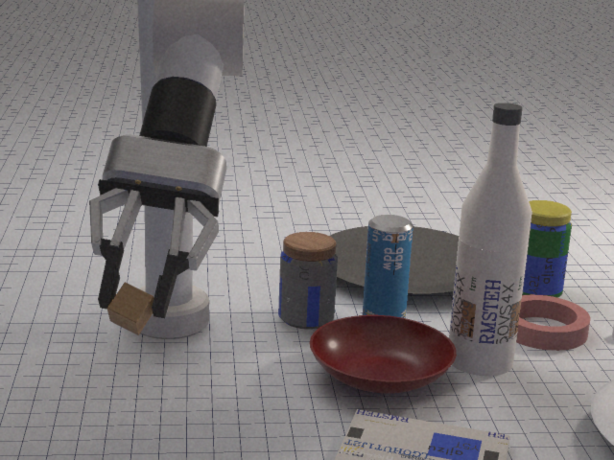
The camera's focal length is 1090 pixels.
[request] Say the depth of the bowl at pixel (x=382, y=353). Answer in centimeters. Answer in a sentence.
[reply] The bowl at pixel (x=382, y=353) lies at roughly 125.3 centimeters from the camera.
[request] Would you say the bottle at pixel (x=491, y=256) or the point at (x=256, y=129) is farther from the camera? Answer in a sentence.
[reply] Of the bottle at pixel (x=491, y=256) and the point at (x=256, y=129), the more distant from the viewpoint is the point at (x=256, y=129).
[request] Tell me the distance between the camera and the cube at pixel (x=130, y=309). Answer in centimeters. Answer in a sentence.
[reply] The distance between the lens and the cube at pixel (x=130, y=309) is 84.7 centimeters.
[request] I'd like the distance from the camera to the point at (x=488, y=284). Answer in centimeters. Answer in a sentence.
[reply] The point at (x=488, y=284) sits 118.3 centimeters from the camera.
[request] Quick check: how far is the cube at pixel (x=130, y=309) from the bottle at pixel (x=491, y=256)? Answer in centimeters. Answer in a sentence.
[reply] Between the cube at pixel (x=130, y=309) and the bottle at pixel (x=491, y=256), the distance is 46.8 centimeters.
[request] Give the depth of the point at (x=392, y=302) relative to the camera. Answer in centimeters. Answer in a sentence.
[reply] The point at (x=392, y=302) lies at roughly 130.3 centimeters from the camera.
